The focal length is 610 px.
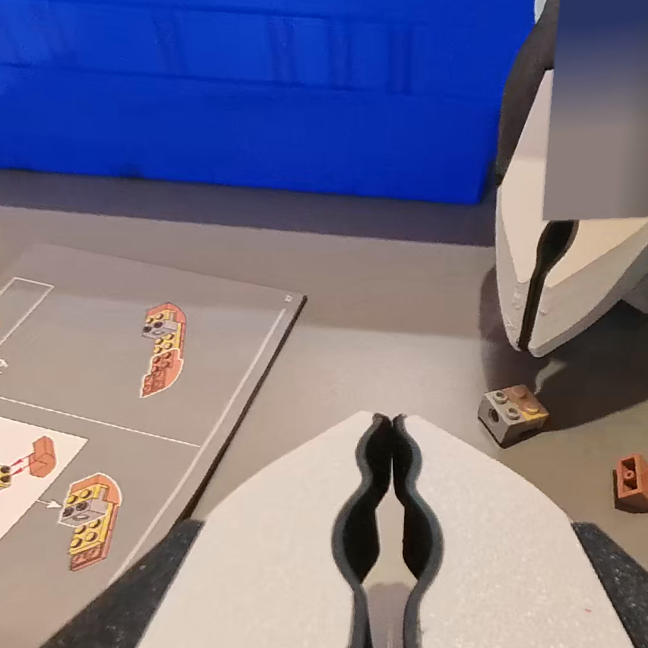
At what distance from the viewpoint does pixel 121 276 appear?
11.17 inches

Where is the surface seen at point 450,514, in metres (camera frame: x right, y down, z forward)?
(0.020, 0.030, 0.090)

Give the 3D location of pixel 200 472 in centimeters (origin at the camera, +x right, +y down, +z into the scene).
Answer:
(-4.0, 5.0, 20.2)

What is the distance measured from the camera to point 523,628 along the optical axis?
0.220 ft

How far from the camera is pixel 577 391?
0.22 meters

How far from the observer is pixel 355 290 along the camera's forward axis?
271 mm

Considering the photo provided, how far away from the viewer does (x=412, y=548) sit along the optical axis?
0.10 m

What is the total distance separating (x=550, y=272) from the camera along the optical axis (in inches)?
7.51

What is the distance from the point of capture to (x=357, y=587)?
77mm

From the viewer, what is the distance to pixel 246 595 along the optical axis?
0.08m

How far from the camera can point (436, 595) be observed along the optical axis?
74 millimetres
